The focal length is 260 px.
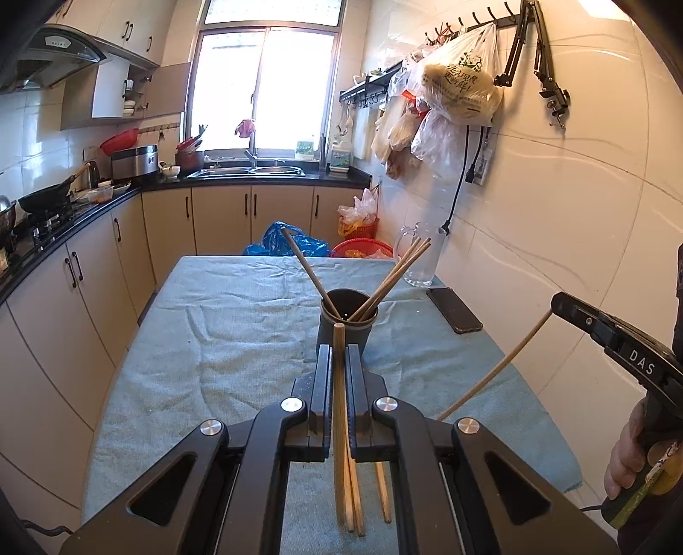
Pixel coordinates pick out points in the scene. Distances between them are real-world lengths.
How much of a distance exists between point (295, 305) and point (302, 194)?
3.715ft

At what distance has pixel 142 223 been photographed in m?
1.266

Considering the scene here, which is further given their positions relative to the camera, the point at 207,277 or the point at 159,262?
the point at 159,262

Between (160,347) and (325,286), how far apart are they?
0.376m

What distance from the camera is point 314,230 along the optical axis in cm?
161.9

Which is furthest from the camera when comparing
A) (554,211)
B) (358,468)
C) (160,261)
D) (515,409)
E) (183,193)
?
(160,261)

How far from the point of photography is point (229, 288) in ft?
1.752

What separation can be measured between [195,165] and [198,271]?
1.400m

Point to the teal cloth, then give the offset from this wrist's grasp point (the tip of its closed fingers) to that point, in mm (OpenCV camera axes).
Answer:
[214, 342], offset (-209, 62, 266)

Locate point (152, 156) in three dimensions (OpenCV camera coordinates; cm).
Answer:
(-117.3, -80.1, 119.1)

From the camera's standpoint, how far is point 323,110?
176.4cm

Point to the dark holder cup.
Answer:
(348,318)

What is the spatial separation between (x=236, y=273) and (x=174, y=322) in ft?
0.689

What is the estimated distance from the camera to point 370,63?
1367 millimetres

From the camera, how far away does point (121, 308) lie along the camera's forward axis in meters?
1.050

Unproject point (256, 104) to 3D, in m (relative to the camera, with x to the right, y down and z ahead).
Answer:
(-0.644, -1.402, 1.618)

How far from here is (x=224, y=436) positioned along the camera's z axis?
61mm

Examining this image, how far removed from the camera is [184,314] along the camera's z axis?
43.9 centimetres

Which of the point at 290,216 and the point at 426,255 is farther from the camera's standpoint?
the point at 290,216
